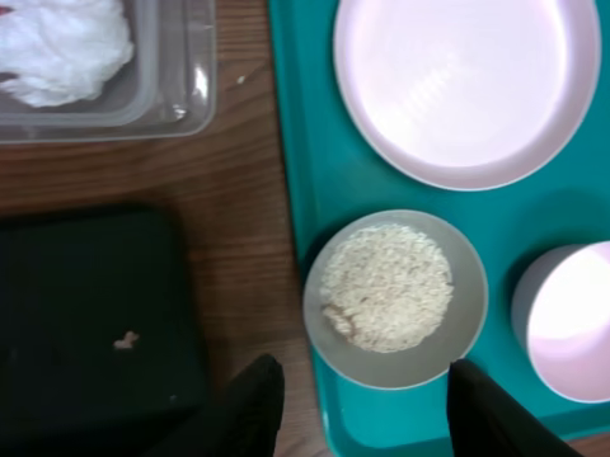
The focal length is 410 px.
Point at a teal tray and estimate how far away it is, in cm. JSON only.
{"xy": [562, 208], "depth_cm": 32.4}
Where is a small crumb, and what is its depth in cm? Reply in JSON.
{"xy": [125, 344], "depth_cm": 28.7}
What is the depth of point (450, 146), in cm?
30.0
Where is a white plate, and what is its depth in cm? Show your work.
Location: (469, 71)
Edge pixels: (343, 95), (592, 95)
Size in the image = 592 - 343 = 249 px
Real size ~ 17.7 cm
Depth = focal length * real size / size in the image = 410 * 17.7 / 249 = 29.1 cm
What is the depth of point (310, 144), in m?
0.289
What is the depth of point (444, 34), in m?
0.289
